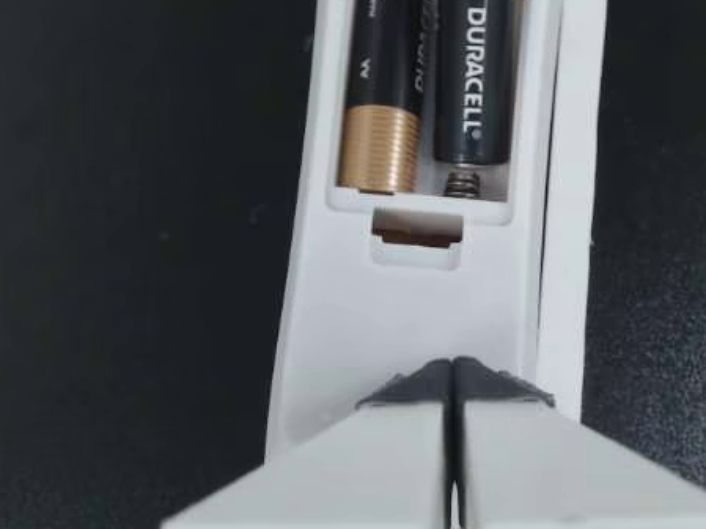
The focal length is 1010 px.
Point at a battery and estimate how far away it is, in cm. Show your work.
Location: (381, 136)
Opposite edges: (348, 72), (423, 80)
Size in pixels = √((423 − 348)² + (80 − 72)²) = 75 px
Real size ≈ 1.4 cm
Distance = focal length × real size ÷ size in pixels = 1010 × 1.4 ÷ 75 = 18.9 cm
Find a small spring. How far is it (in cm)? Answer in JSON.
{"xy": [464, 183], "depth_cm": 18.2}
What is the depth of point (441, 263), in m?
0.176
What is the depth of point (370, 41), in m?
0.180
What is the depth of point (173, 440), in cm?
19.8
